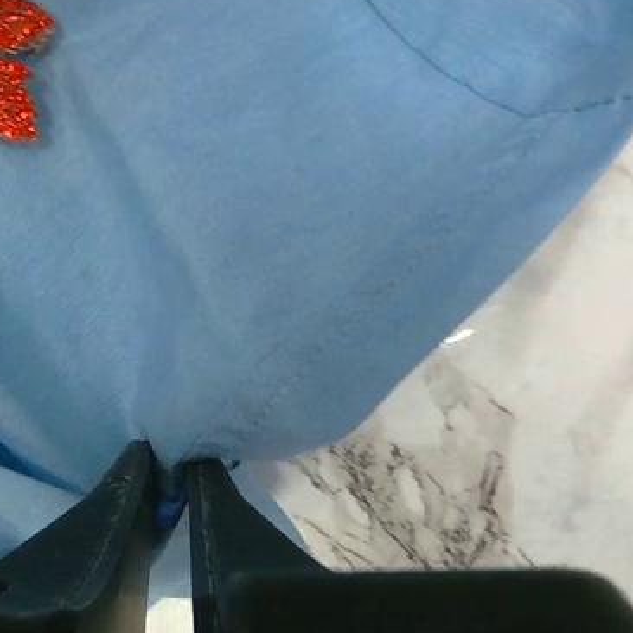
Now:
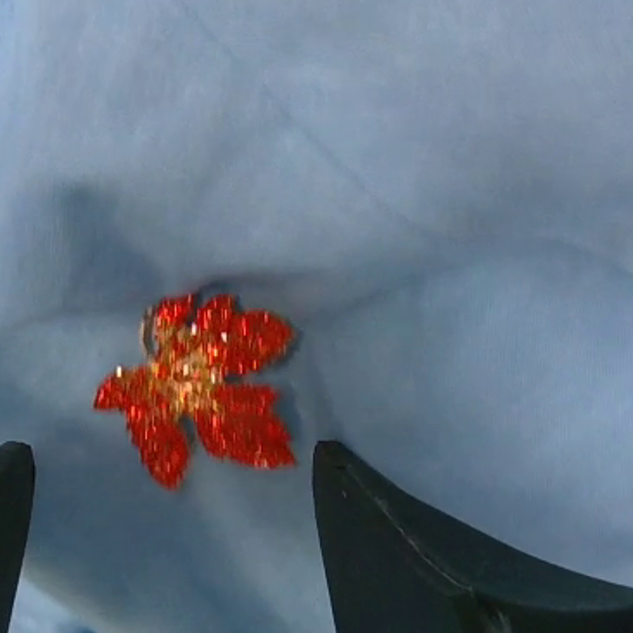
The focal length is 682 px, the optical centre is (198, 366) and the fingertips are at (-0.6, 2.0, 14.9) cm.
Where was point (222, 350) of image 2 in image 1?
out of view
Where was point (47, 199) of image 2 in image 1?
out of view
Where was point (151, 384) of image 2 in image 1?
out of view
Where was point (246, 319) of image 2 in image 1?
[14, 3]
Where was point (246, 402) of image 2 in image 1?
out of view
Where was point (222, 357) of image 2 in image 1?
out of view
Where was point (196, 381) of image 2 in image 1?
out of view
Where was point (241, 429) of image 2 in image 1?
out of view
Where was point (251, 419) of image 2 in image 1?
[1, 89]
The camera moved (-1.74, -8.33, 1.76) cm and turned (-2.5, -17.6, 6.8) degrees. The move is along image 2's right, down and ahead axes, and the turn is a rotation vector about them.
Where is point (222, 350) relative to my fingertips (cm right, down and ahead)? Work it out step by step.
Match in image 1: out of view, so can't triangulate
Depth by eye ≈ 15.2 cm
Right of the camera = (x - centre x) × depth / focal length = (222 - 198) × 15.2 / 682 = 0.5 cm
Down from the camera = (y - centre y) × depth / focal length = (350 - 366) × 15.2 / 682 = -0.4 cm
Offset = (right, down, depth) - fingertips = (0.5, -0.4, 15.2) - (-0.6, 2.0, 14.9) = (1.1, -2.4, 0.3) cm
Between the fingers? no
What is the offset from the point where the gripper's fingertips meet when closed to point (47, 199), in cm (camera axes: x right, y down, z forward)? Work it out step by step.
Match in image 1: out of view, so can't triangulate
Depth by eye ≈ 14.6 cm
Right of the camera = (x - centre x) × depth / focal length = (47 - 198) × 14.6 / 682 = -3.2 cm
Down from the camera = (y - centre y) × depth / focal length = (199 - 366) × 14.6 / 682 = -3.6 cm
Offset = (right, down, depth) - fingertips = (-3.2, -3.6, 14.6) - (-0.6, 2.0, 14.9) = (-2.6, -5.6, -0.3) cm
Between the fingers? no
